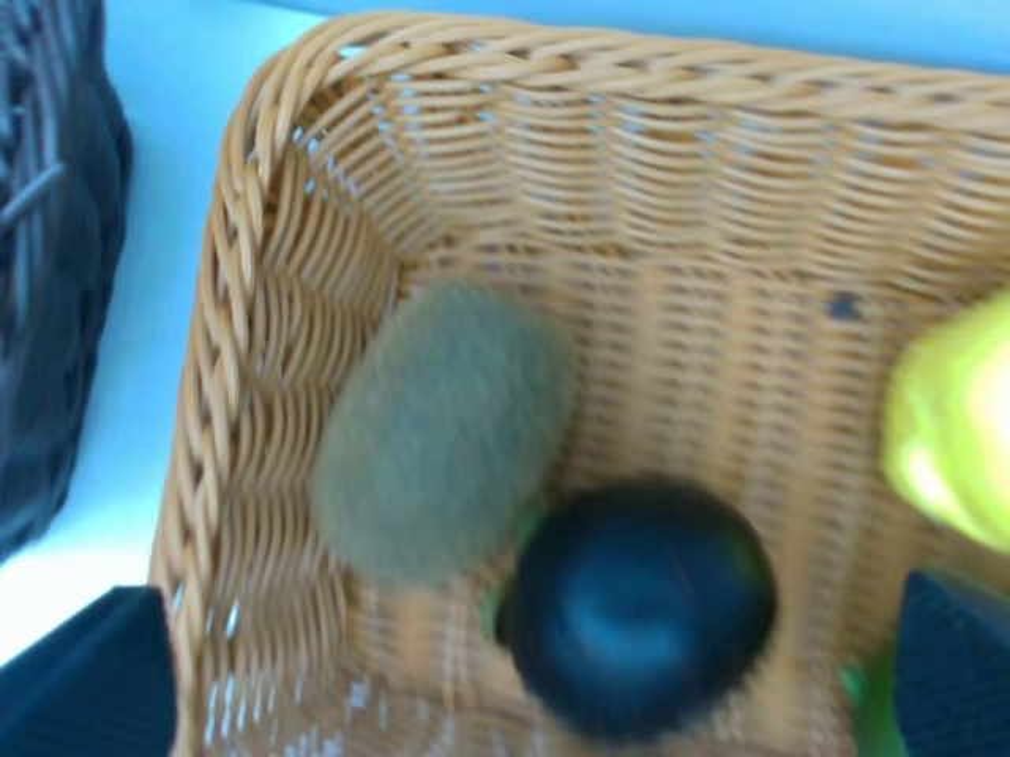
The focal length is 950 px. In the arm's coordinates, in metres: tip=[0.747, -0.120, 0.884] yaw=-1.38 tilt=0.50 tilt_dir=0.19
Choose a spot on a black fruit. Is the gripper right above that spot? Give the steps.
Black fruit: at (639, 606)
Going straight down, the gripper lands at: (526, 565)
Offset right in the picture ≈ 0.024 m
Offset up in the picture ≈ -0.008 m
Picture right, in the arm's axes = (cos(yaw), sin(yaw)) = (cos(-1.38), sin(-1.38)) = (0.190, -0.982)
Picture up, in the arm's axes = (-sin(yaw), cos(yaw)) = (0.982, 0.190)
Move = offset right × picture right + offset up × picture up = 0.024 × (0.190, -0.982) + (-0.008) × (0.982, 0.190) = (-0.003, -0.025) m
Goal = tip + move = (0.747, -0.120) + (-0.003, -0.025) = (0.744, -0.145) m
Distance to move = √((-0.003)² + (-0.025)²) = 0.025 m
Lined up (within 0.02 m)? 0.025 ≥ 0.02, so no
